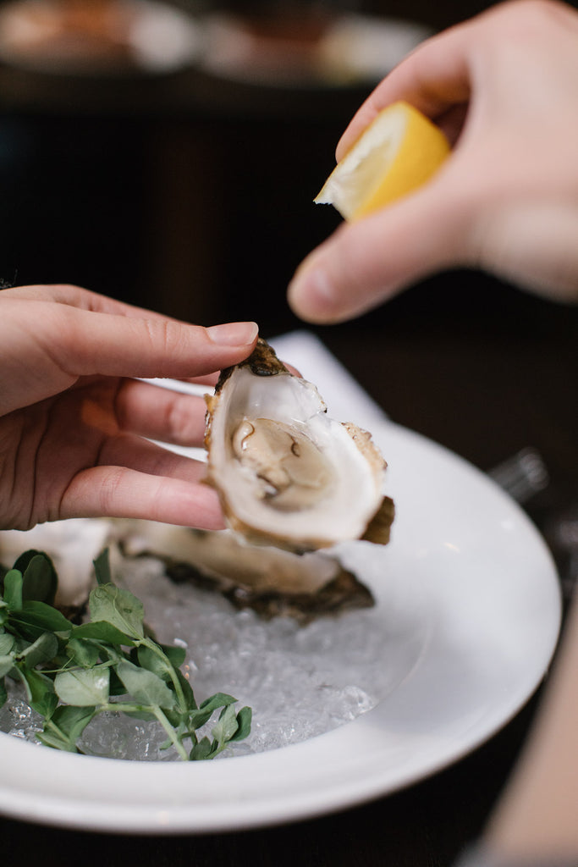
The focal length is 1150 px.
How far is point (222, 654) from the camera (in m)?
0.52
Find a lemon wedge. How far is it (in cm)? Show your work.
Pixel: (386, 161)
Edges: (333, 207), (432, 123)
Span in pixels = sqrt((432 - 333)^2 + (207 - 123)^2) = 130 px
Actual span: about 4.5 cm
Depth = focal length * actual span / span in pixels = 1150 * 4.5 / 130 = 39.8 cm
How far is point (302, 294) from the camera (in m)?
0.38
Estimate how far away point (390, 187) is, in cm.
38.8
